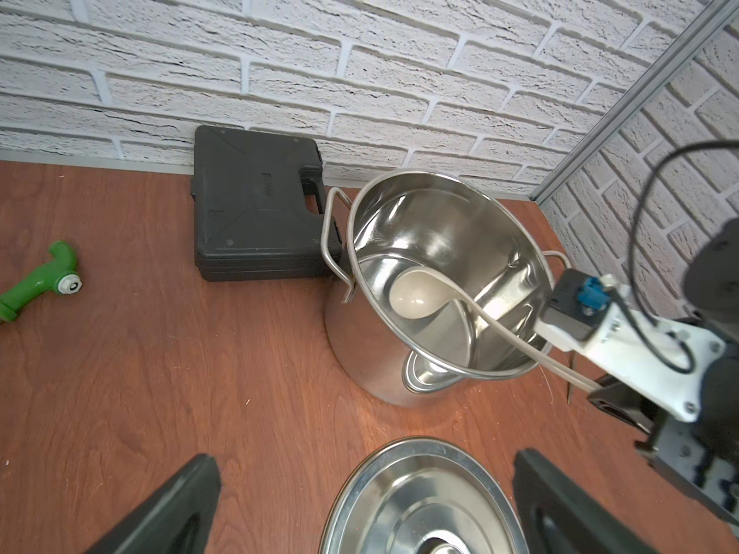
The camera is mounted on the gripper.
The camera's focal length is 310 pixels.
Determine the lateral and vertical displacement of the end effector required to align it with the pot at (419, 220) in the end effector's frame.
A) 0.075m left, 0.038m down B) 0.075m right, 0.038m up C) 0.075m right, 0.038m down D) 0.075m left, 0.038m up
C
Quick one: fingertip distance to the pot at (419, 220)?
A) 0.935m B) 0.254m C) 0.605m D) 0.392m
D
